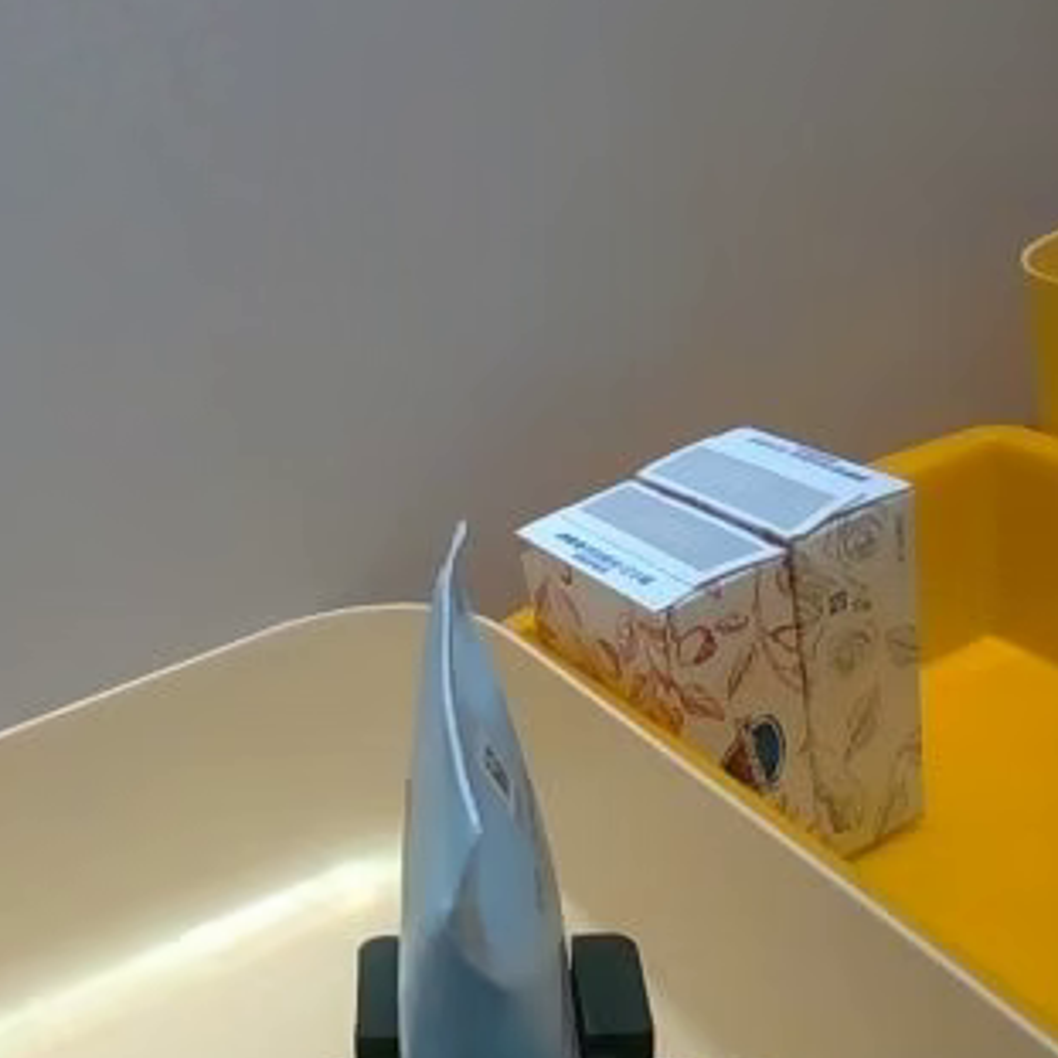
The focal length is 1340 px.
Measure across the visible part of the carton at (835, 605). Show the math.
Physical span ≈ 9.9 cm
Edge pixels: (749, 430), (921, 778)
Span in the image = √((921 − 749)² + (778 − 430)²) = 388 px
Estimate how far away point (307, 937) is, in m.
0.373
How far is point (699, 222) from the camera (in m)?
0.366
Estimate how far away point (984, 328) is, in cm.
42.1
